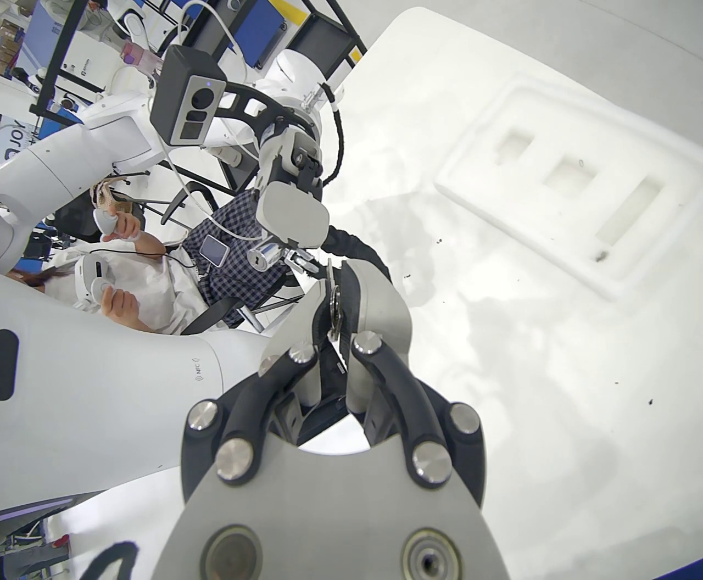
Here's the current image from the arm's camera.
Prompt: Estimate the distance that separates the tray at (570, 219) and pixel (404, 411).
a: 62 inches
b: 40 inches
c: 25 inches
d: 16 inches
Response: d

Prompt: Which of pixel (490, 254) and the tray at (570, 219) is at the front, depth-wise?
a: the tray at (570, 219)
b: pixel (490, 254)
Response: a

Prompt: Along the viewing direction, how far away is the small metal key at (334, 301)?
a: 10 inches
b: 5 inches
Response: b

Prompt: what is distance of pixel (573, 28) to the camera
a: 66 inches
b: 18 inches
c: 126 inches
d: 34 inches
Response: d

